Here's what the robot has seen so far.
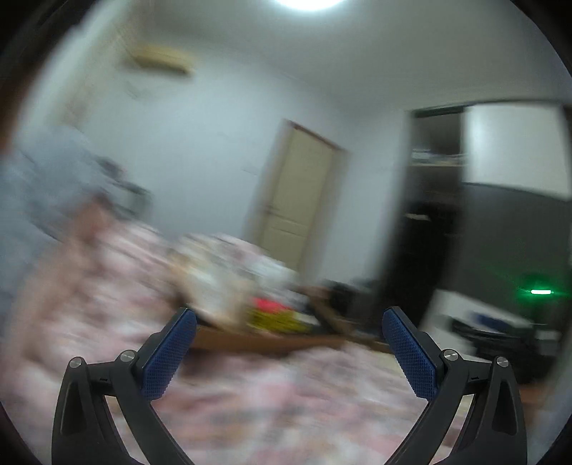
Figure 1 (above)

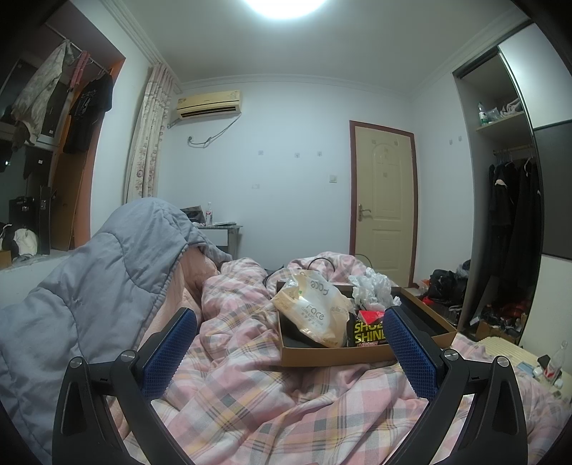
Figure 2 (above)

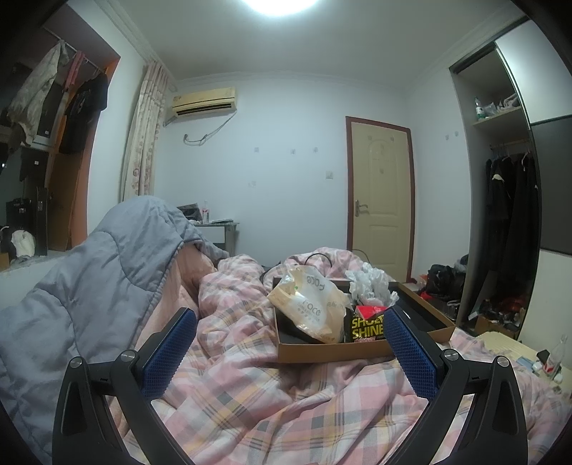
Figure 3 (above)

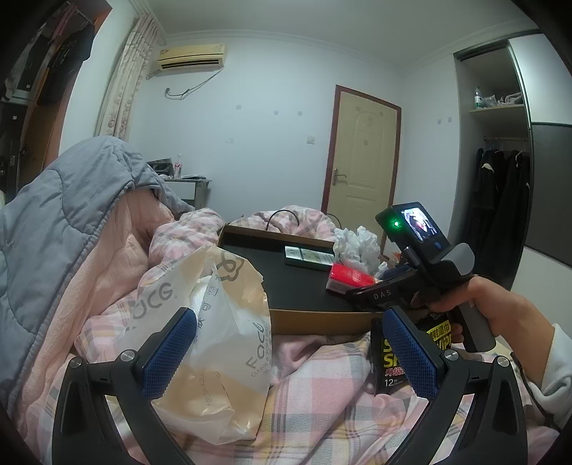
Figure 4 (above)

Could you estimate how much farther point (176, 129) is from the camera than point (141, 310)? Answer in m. ~1.69 meters
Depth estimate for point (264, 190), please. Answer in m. ~2.14 meters
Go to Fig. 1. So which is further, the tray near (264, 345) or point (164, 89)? Point (164, 89)
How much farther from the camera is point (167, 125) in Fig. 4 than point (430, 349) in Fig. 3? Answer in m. 1.71 meters
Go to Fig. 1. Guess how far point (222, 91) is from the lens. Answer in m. ~1.86 meters
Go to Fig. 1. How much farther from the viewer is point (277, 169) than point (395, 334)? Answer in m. ~2.25 meters
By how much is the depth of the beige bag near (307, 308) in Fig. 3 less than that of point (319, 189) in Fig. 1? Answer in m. 2.31 meters
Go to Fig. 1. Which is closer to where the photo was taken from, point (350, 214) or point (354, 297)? Point (354, 297)
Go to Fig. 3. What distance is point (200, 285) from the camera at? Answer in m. ~0.61 meters
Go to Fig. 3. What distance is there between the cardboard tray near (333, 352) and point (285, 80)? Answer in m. ~2.74 meters
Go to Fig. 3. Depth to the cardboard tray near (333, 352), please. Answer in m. ~0.25 meters
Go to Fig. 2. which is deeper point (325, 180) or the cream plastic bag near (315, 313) Point (325, 180)
